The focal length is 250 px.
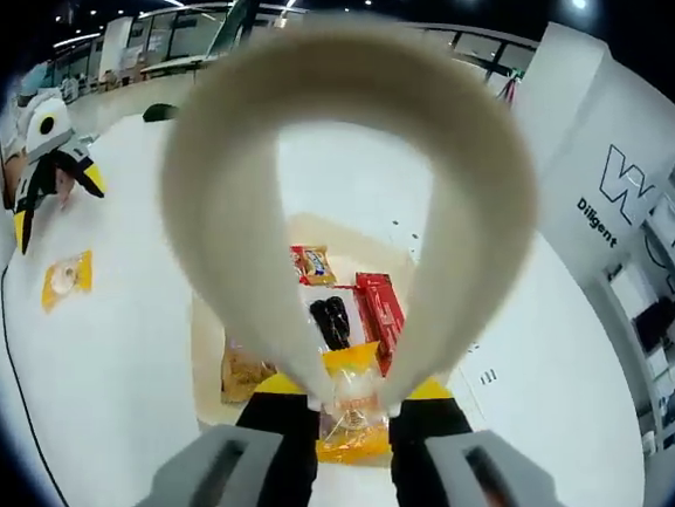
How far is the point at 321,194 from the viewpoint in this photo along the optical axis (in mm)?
333

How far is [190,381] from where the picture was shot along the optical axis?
13.2 cm

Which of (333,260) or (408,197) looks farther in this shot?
(408,197)

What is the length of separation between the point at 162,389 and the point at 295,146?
0.424 meters

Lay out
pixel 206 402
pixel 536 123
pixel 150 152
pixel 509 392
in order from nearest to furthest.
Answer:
pixel 206 402 → pixel 509 392 → pixel 150 152 → pixel 536 123

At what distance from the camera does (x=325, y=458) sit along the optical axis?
100 millimetres

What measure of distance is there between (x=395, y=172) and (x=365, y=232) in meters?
0.240

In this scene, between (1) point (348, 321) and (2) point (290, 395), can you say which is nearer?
(2) point (290, 395)

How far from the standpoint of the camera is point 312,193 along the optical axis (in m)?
0.329

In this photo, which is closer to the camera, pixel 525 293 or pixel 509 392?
pixel 509 392

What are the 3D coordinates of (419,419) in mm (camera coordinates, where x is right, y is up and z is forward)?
(26, -54, 64)

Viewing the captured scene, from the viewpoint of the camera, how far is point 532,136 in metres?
1.511

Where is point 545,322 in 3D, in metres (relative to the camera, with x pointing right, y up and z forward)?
(0.345, -0.114, 0.290)

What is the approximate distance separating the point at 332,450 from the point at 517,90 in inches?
106.13

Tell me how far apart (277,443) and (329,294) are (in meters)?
0.142

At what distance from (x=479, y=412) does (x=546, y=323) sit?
252mm

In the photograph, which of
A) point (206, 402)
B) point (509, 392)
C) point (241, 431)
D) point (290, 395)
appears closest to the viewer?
point (241, 431)

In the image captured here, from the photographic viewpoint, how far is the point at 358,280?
0.698ft

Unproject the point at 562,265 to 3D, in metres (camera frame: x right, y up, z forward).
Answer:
(0.669, -0.031, 0.509)

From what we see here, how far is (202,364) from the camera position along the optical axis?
144 mm

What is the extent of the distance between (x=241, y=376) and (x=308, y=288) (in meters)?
0.084

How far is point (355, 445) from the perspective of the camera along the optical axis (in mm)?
103

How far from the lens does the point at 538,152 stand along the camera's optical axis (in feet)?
5.019
